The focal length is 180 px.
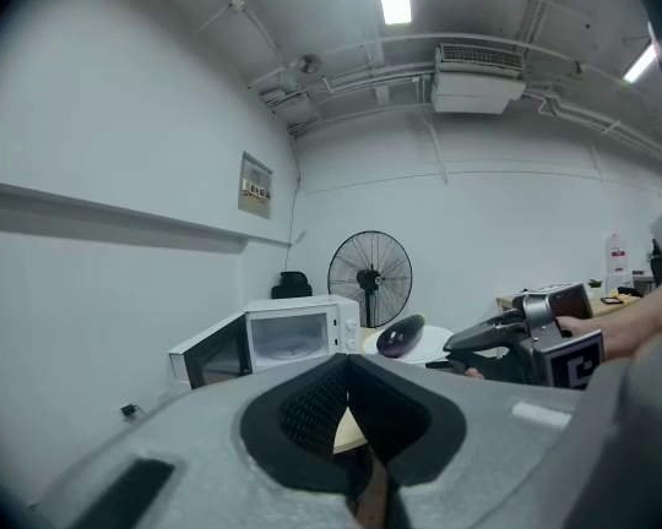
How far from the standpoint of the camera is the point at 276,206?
1899 mm

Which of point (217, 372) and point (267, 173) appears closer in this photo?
point (217, 372)

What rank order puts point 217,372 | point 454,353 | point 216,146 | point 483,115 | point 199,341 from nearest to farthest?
1. point 454,353
2. point 199,341
3. point 217,372
4. point 216,146
5. point 483,115

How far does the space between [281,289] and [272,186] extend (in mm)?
1076

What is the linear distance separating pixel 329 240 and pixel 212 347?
1.809m

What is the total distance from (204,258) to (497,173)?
9.803ft

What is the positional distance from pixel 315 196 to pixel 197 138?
54.90 inches

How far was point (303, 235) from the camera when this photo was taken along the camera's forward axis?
2209 millimetres

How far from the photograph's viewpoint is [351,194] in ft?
6.687

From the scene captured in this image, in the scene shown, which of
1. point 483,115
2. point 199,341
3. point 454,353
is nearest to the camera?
point 454,353

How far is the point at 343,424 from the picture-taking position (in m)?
0.376

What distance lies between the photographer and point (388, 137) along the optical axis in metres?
1.903

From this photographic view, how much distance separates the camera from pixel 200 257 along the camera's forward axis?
1229mm

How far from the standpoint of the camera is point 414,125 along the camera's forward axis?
1796 mm

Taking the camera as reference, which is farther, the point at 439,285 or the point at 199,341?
the point at 439,285

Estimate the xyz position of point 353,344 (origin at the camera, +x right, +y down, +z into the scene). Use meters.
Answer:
(0.084, 0.311, 0.676)

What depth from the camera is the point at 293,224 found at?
2.228 meters

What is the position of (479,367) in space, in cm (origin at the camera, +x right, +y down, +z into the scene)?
(17.7, 12.7, 16.5)

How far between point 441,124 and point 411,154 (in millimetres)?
618

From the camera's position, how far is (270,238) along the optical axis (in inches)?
70.56

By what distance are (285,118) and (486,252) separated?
2814 mm

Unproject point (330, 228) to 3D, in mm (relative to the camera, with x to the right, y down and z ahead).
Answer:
(-10, -416, 2103)

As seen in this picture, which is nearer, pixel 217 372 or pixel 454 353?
pixel 454 353
